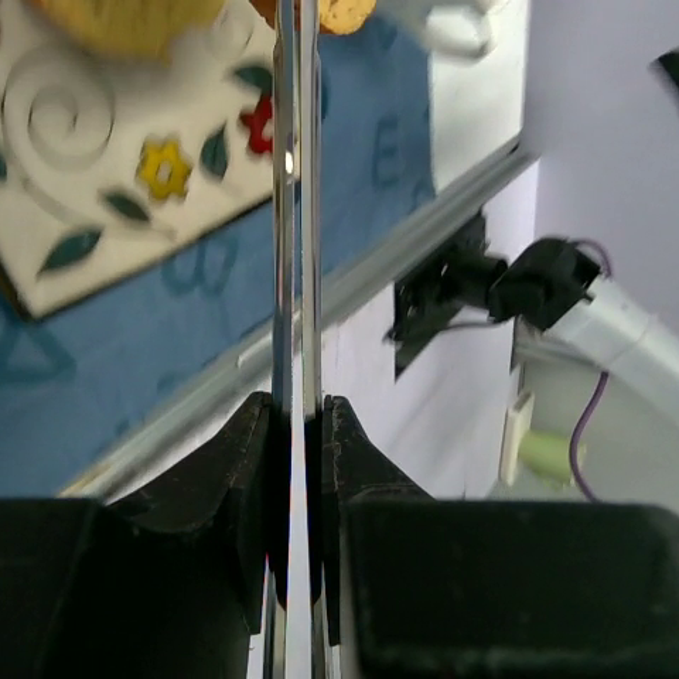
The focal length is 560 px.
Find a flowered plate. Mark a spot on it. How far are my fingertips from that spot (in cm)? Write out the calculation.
Where the fingertips would meet: pixel (300, 407), depth ≈ 14.9 cm
Flowered plate: pixel (86, 166), depth ≈ 25.7 cm
Ahead = object depth - fingertip depth = 25.7 - 14.9 = 10.8 cm
Right of the fingertips ≈ -10.3 cm
Down from the fingertips ≈ -10.0 cm
Total distance = √(ahead² + right² + down²) = √(10.8² + (-10.3)² + (-10.0)²) = 18.0 cm
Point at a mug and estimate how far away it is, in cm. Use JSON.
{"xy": [467, 38], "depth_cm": 36.5}
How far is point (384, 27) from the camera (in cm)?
42.2
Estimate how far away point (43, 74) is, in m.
0.232
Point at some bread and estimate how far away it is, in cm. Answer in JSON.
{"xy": [125, 28], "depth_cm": 23.2}
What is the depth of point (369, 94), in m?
0.430
